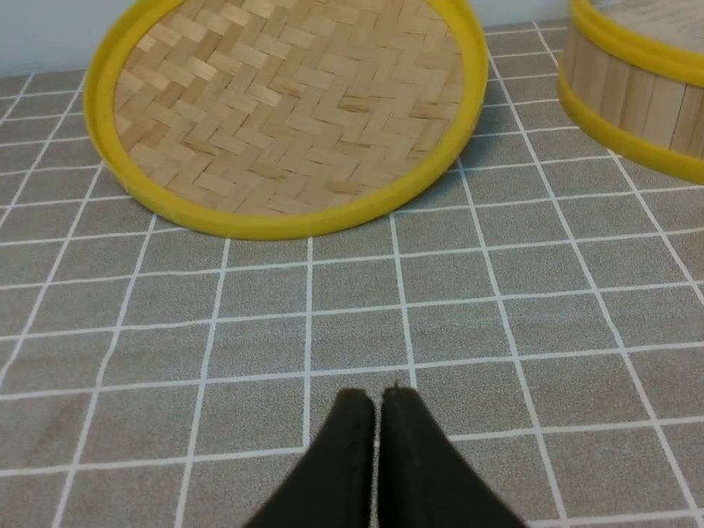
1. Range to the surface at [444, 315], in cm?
It's 32.2 centimetres away.
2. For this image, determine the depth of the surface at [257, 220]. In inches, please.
Somewhere near 14.8 inches.
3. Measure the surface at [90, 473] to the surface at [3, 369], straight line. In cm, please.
The distance is about 8.3 centimetres.
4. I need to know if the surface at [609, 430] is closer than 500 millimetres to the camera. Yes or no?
Yes
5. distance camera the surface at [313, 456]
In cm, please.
The surface at [313, 456] sits about 9.0 centimetres away.
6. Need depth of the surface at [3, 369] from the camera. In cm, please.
That's 31.7 centimetres.
